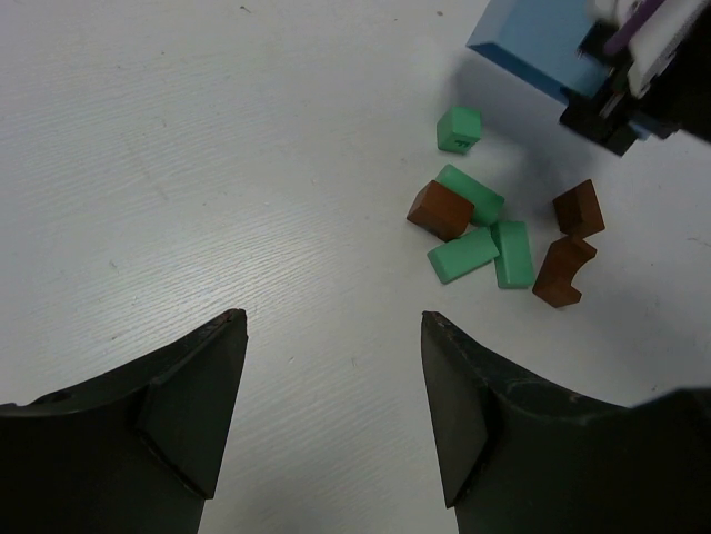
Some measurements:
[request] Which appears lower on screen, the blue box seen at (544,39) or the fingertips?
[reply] The fingertips.
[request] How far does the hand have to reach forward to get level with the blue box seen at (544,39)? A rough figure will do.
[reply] About 0.27 metres.
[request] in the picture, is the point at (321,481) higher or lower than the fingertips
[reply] Lower.
